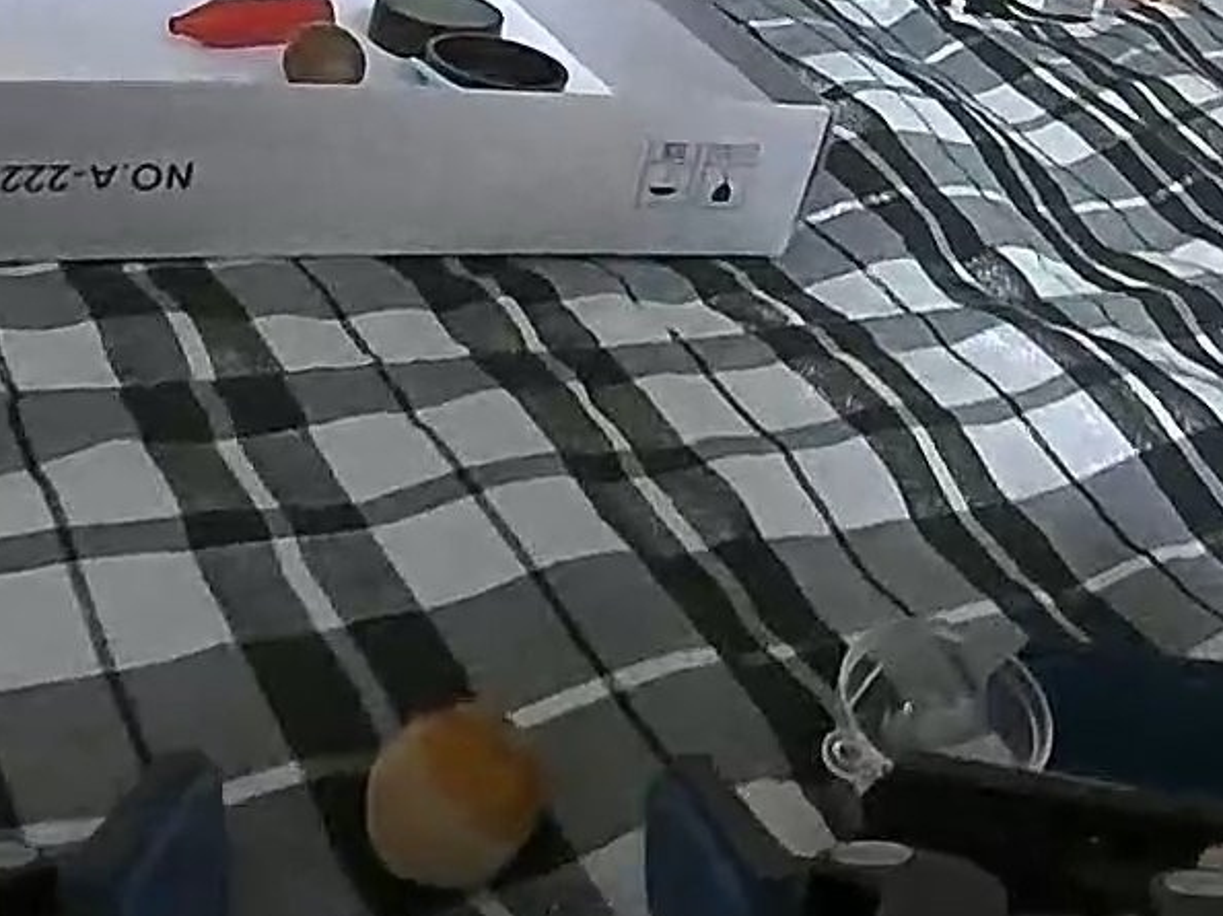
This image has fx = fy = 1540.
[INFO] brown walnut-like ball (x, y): 447,799
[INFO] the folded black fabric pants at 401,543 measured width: not in frame
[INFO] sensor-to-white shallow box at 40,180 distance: 25.1 cm
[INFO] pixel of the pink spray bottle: pink spray bottle not found
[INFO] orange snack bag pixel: not in the image
